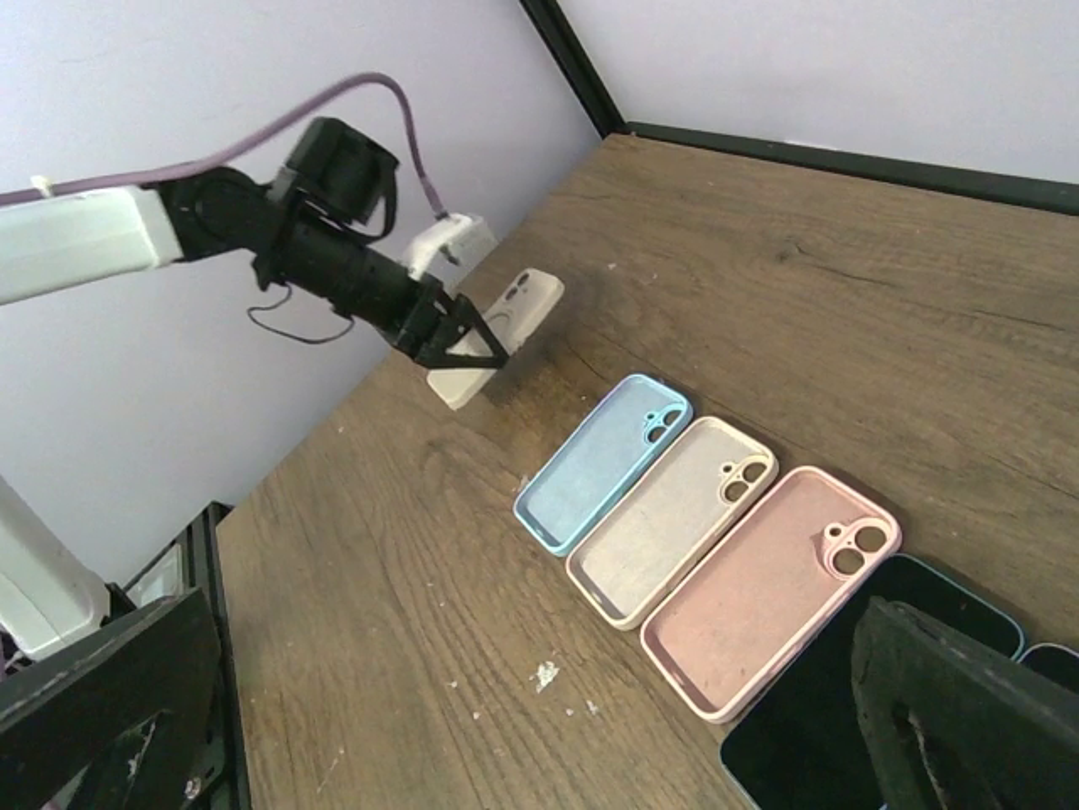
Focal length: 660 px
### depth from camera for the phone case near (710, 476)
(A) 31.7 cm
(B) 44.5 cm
B

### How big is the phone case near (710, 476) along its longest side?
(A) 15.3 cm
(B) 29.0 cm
A

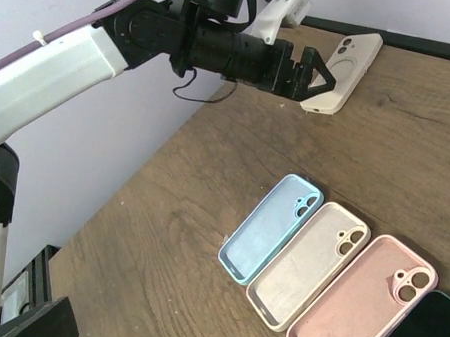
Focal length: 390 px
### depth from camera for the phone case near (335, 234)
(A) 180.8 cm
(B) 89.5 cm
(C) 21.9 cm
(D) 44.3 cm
D

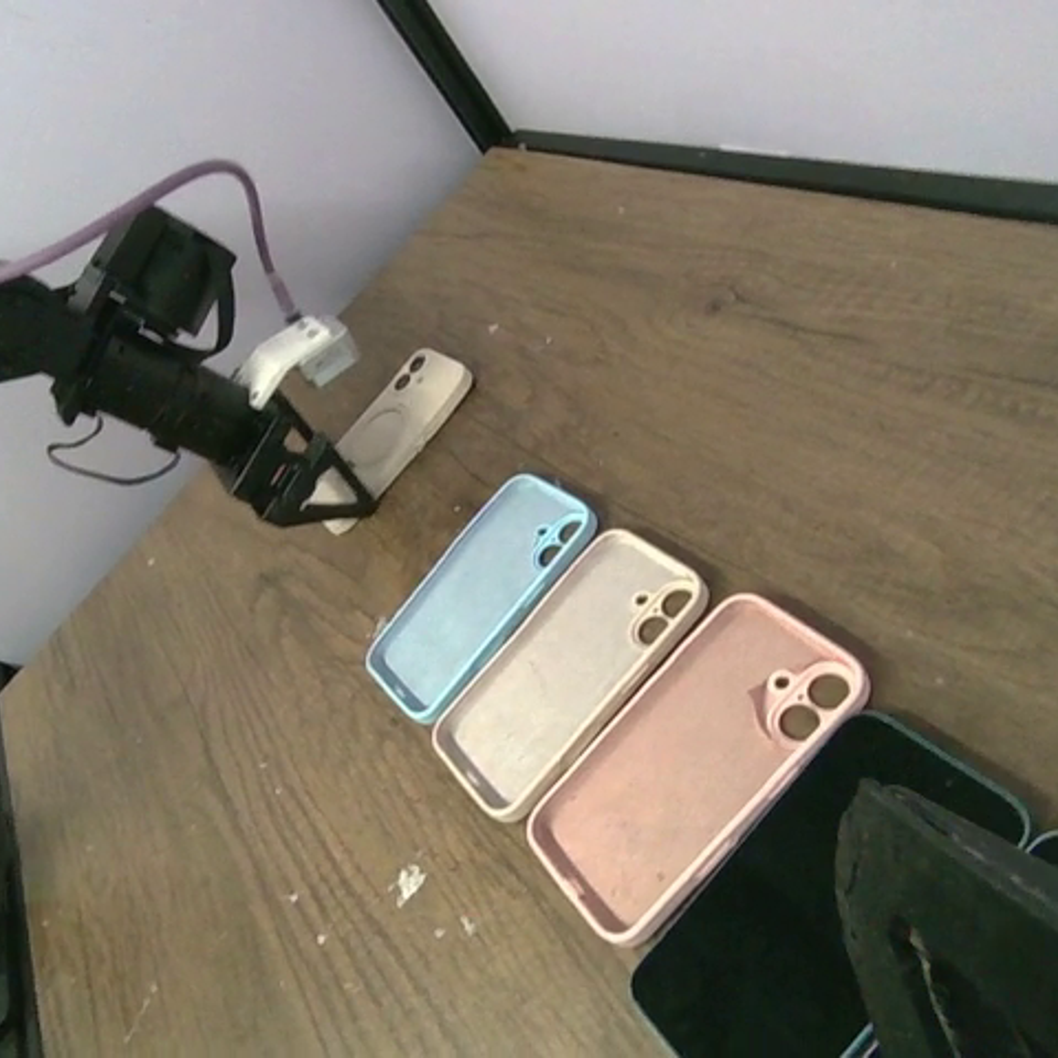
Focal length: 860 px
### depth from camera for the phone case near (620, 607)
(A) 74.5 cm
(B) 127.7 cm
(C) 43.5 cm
C

